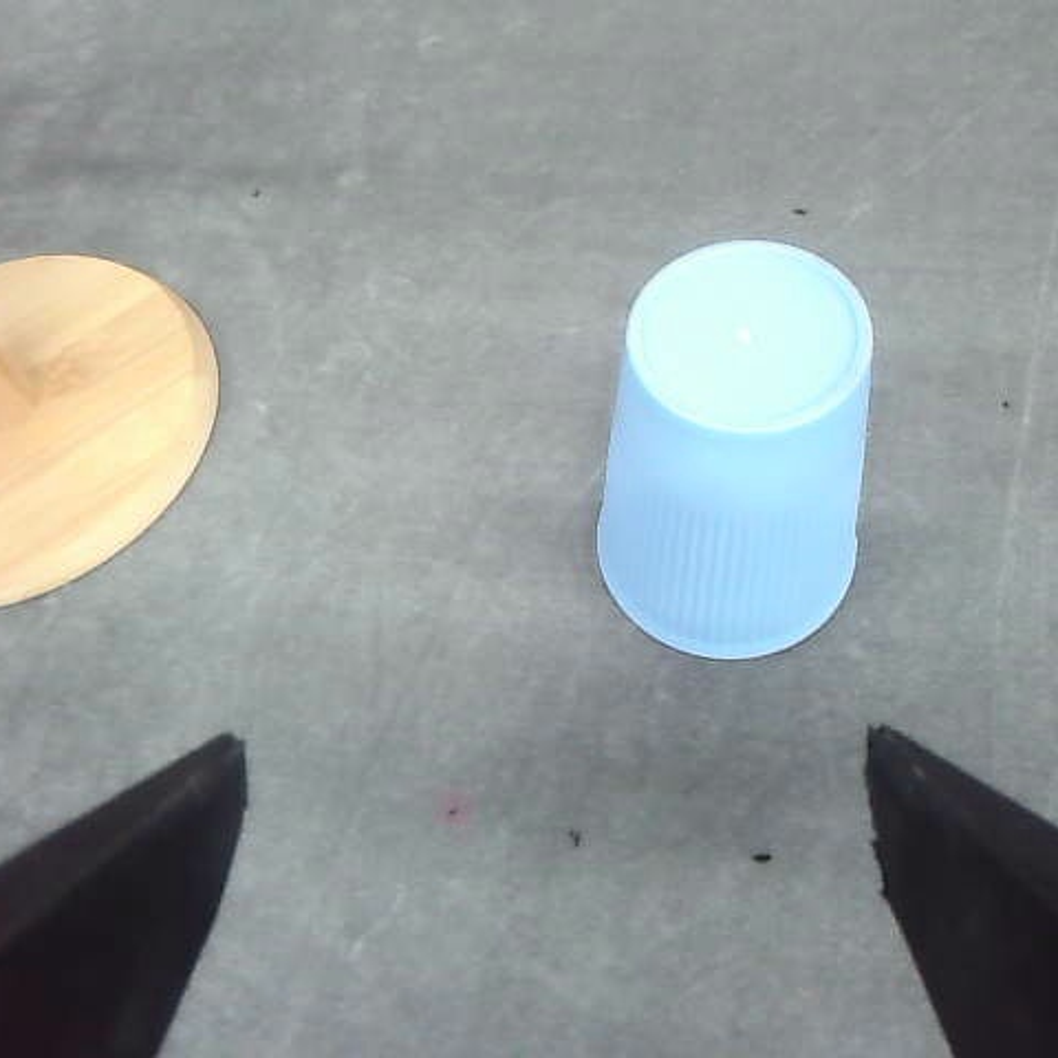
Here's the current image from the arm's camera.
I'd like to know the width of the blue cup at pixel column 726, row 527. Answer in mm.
I'd say 63mm.
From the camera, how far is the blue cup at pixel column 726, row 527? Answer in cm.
Maybe 25.0cm.
